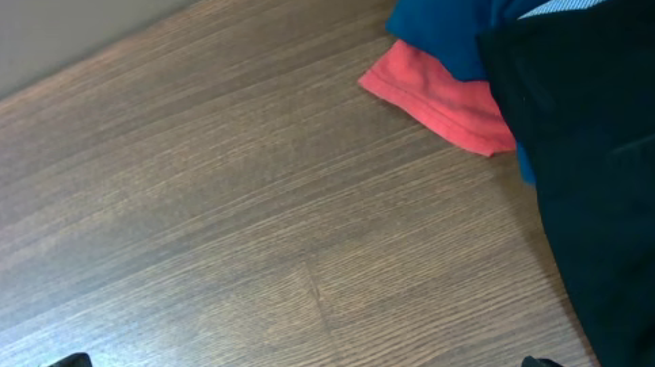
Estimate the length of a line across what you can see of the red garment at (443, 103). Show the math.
Physical size ~ 4.6 cm
Endpoints: (428, 128), (458, 81)
Size in the image = sqrt((458 - 428)**2 + (128 - 81)**2) = 56 px
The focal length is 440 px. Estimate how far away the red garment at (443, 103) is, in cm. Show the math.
Depth = focal length * physical size / size in the image = 440 * 4.6 / 56 = 36.1 cm
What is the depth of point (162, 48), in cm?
42.1
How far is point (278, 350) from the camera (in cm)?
32.4
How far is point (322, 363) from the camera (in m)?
0.316
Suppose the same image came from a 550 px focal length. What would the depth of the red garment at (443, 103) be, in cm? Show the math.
Depth = focal length * physical size / size in the image = 550 * 4.6 / 56 = 45.2 cm
